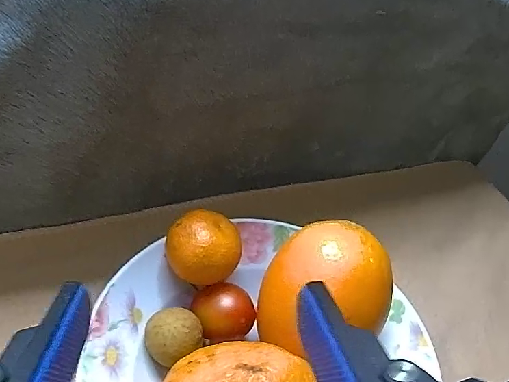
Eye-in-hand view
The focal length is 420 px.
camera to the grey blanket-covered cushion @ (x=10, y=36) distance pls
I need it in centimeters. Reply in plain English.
From where the picture was taken, the grey blanket-covered cushion @ (x=10, y=36) is about 13.8 centimeters away.
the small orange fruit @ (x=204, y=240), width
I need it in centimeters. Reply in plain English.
Edge to edge, the small orange fruit @ (x=204, y=240) spans 3.5 centimeters.
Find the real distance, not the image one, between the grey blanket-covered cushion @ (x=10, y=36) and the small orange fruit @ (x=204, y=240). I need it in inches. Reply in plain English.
The vector from the grey blanket-covered cushion @ (x=10, y=36) to the small orange fruit @ (x=204, y=240) has a length of 4.7 inches.
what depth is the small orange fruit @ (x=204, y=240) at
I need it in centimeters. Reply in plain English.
The estimated depth of the small orange fruit @ (x=204, y=240) from the camera is 18.8 centimeters.
